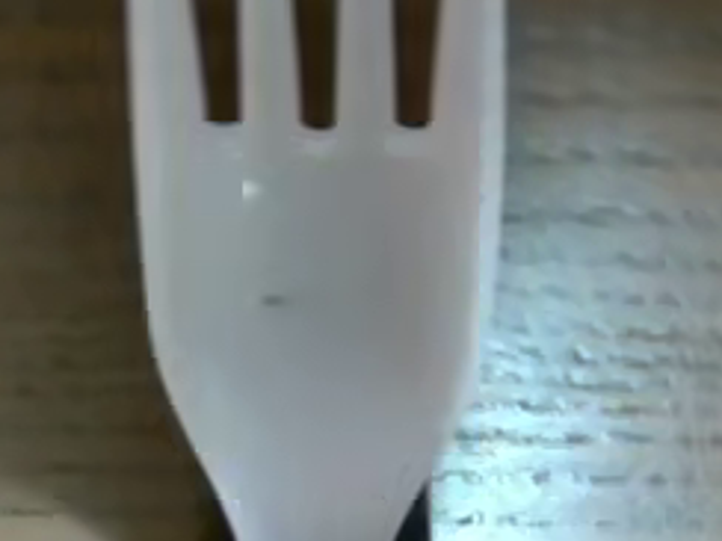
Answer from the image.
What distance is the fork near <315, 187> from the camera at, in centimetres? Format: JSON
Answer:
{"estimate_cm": 7.1}
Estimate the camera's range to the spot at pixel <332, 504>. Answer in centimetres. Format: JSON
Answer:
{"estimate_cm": 8.4}
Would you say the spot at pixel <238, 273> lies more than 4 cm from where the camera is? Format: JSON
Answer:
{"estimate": true}
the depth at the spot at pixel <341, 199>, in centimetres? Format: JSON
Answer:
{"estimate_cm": 7.2}
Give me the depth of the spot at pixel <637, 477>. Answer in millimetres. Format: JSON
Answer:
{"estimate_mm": 90}
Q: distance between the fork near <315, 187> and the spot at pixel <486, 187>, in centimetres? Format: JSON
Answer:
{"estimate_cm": 1.3}
